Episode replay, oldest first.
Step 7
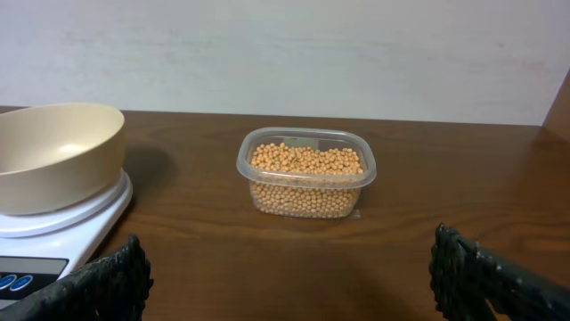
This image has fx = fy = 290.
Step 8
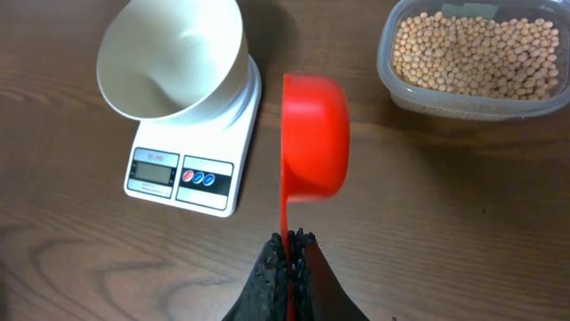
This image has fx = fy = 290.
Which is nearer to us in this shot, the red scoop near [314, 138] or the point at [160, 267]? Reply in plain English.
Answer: the red scoop near [314, 138]
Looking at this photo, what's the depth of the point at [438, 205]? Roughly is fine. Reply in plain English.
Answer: I'd say 291 millimetres.
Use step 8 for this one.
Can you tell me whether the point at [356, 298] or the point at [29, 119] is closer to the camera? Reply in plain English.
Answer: The point at [356, 298] is closer.
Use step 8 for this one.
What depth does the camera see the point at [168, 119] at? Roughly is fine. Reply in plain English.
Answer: About 273 millimetres from the camera.
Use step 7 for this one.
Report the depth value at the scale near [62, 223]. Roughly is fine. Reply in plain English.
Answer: Estimated at 285 millimetres.
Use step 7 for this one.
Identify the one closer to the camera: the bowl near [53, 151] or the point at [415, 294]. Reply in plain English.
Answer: The point at [415, 294] is nearer the lens.
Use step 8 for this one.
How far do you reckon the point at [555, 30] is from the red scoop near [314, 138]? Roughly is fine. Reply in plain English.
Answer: Looks like 295 millimetres.
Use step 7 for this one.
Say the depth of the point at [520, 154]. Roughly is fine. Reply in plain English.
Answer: Maybe 507 millimetres.
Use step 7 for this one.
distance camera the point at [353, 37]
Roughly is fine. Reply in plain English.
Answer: Depth: 549 millimetres.
